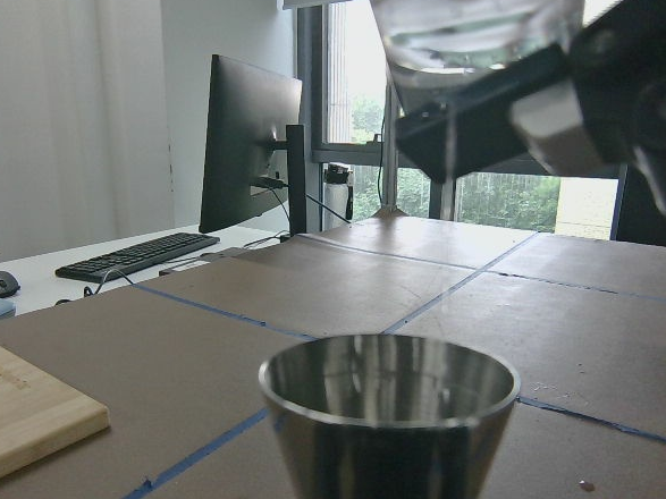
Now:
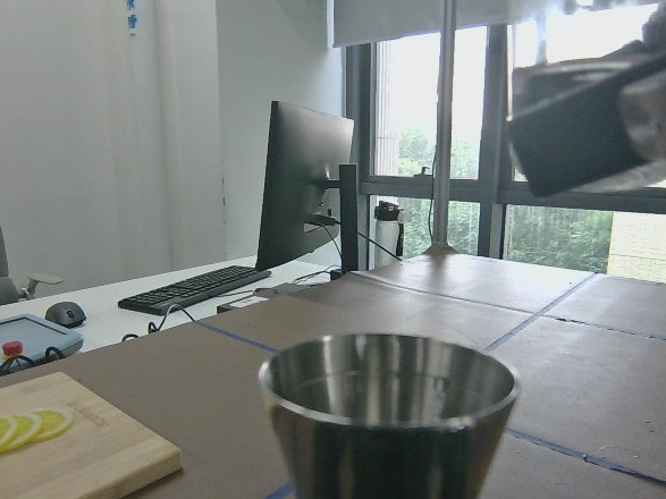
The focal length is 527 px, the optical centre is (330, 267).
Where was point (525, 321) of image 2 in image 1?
[469, 277]
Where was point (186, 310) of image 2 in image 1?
[128, 276]
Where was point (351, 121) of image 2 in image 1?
[299, 81]
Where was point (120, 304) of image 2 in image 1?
[58, 273]
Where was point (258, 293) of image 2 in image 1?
[203, 257]
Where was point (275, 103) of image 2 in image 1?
[215, 57]
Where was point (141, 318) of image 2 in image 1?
[78, 285]
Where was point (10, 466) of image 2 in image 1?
out of view
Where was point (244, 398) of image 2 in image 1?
[180, 356]
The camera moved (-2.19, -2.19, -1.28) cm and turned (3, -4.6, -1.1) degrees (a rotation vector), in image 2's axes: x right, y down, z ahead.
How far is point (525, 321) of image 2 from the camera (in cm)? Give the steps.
Same point in image 1: (469, 277)
Lens distortion: small
With the camera's turn undone = (469, 277) rotated by (-3, 4.6, 1.1) degrees = (515, 308)
Parallax in y = 308 − 321 = -13 px
Pixels from centre = 308 − 267 = 41 px
Depth = (focal length × move down − pixels from centre × move ahead) / parallax = (527 × (-2.19) − 41 × (-1.28)) / (-13) = (-1154.13 − (-52.48)) / (-13) = -1101.65 / (-13) = 84.7 cm
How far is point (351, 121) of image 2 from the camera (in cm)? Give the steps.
Same point in image 1: (299, 81)
Lens distortion: small
With the camera's turn undone = (299, 81) rotated by (-3, 4.6, 1.1) degrees = (345, 112)
Parallax in y = 112 − 121 = -9 px, too small to triangulate
Depth by eye ≈ 133.6 cm
